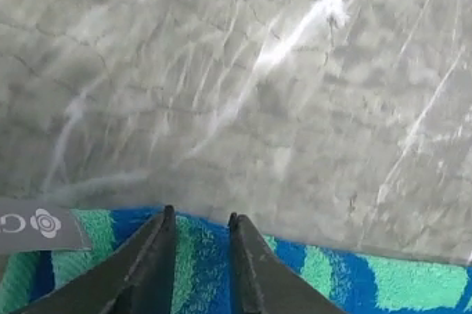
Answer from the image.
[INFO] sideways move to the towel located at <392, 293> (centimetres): right 7.2
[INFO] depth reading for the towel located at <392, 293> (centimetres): 21.1
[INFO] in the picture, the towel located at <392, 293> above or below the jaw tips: below
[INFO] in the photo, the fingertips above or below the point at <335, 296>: above
